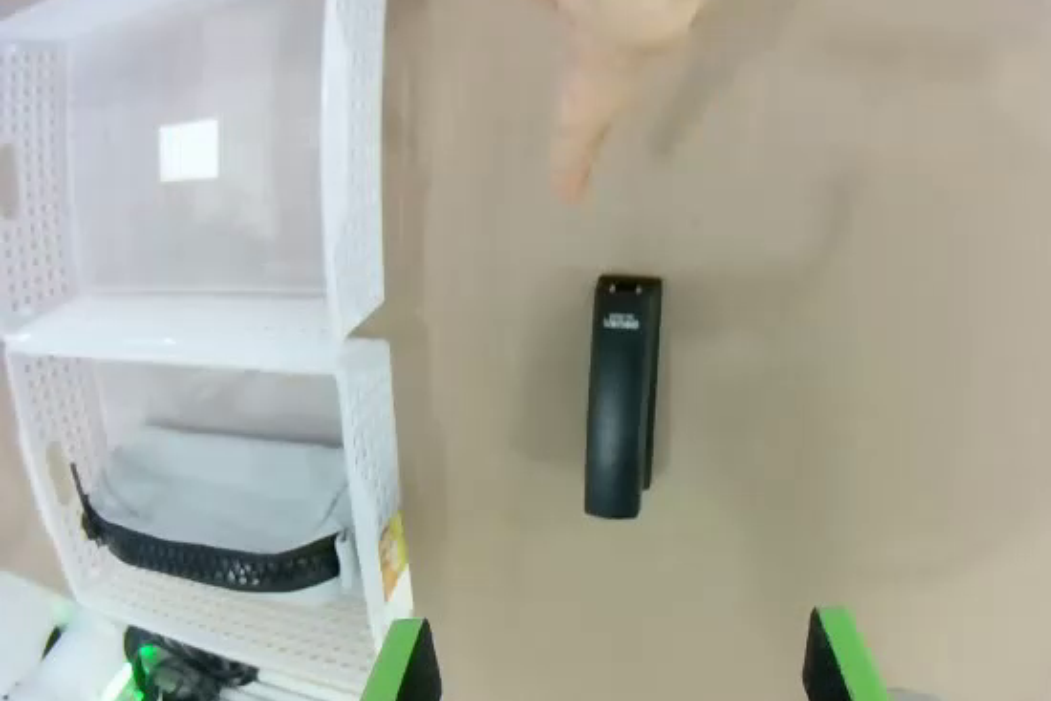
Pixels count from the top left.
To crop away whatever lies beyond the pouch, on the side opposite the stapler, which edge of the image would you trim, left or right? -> left
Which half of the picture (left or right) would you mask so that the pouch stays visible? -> right
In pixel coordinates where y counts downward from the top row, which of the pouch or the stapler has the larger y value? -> the pouch
